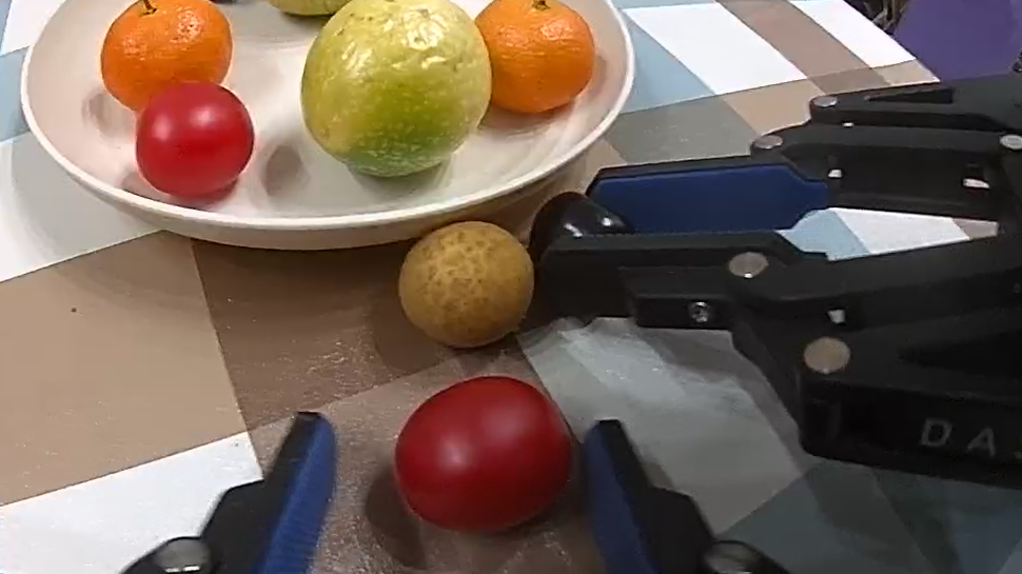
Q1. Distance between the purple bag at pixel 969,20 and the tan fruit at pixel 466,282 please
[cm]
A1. 146.7

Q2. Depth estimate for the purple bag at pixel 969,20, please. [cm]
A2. 97.7

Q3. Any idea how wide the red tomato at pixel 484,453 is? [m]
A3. 0.032

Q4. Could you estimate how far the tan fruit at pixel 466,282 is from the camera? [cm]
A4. 13.3

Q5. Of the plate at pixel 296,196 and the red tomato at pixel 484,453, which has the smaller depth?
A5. red tomato

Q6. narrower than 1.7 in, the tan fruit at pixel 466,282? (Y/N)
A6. Y

